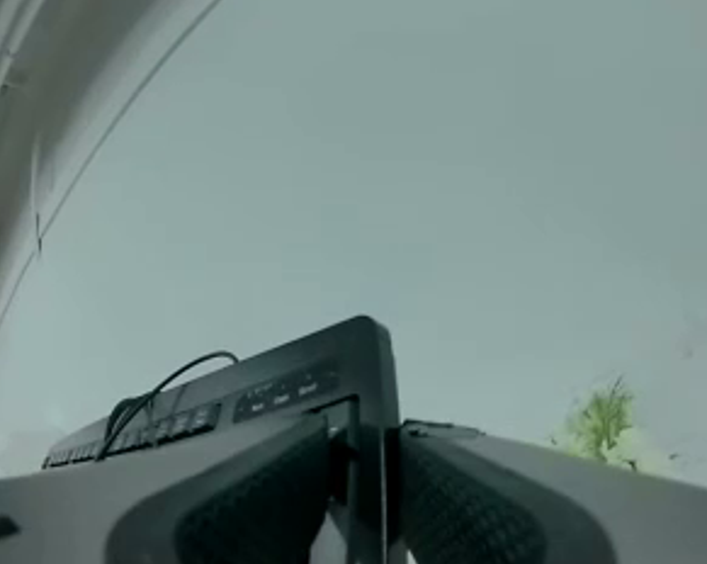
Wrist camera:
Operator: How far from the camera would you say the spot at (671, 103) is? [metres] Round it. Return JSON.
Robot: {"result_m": 0.34}
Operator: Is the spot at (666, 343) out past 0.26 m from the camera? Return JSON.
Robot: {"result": true}
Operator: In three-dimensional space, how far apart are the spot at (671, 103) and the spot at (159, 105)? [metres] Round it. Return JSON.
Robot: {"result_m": 1.18}
